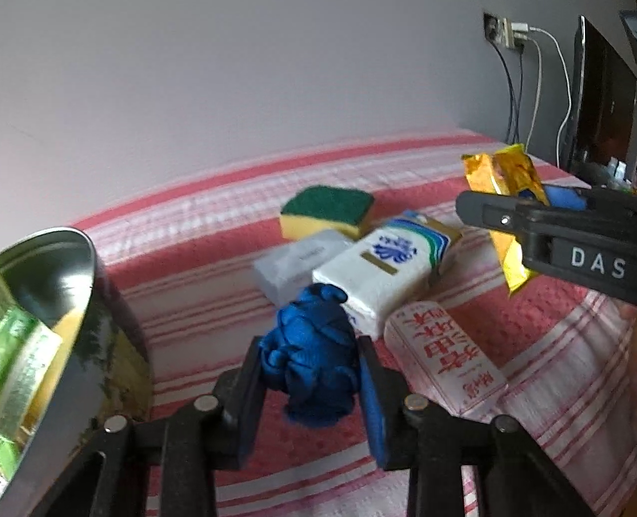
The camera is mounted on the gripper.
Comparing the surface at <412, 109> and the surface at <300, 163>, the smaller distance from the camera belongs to the surface at <300, 163>.
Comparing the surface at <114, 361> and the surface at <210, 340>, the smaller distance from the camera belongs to the surface at <114, 361>.
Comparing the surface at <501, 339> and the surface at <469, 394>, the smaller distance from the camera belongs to the surface at <469, 394>.
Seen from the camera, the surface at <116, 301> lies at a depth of 6 inches.
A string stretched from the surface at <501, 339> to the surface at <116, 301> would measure 9 inches.
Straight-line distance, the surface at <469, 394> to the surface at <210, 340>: 6 inches.
